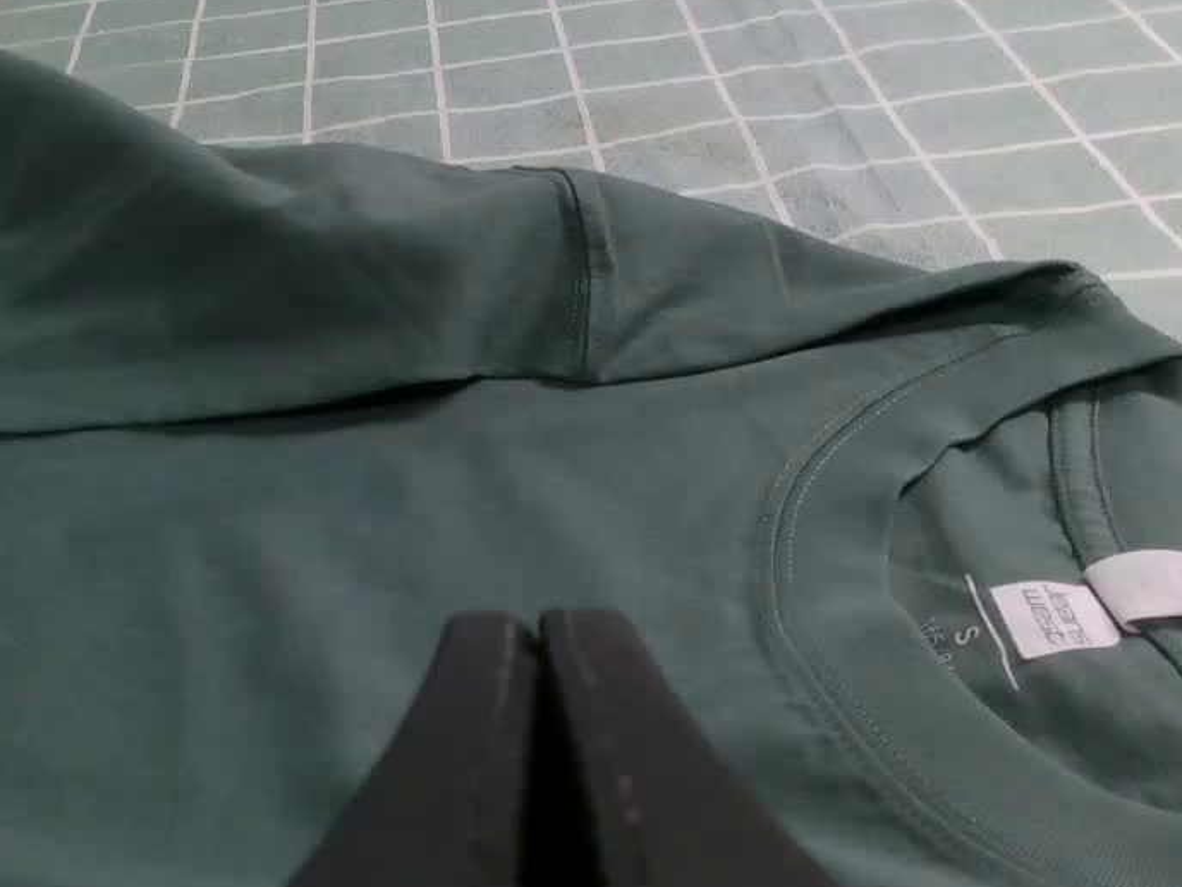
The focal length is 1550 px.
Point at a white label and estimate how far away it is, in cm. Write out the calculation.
Position in the image: (1052, 614)
Endpoints: (1004, 624), (1104, 607)
Size in the image = √((1104 - 1004)² + (624 - 607)²) = 101 px
Real size ≈ 2.0 cm
Distance from the camera = focal length · real size / size in the image = 1550 · 2.0 / 101 = 30.7 cm
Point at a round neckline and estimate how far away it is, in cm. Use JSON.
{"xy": [1083, 846], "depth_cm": 27.3}
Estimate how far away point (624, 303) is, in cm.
41.5
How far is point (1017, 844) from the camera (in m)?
0.275
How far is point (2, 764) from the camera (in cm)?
32.2
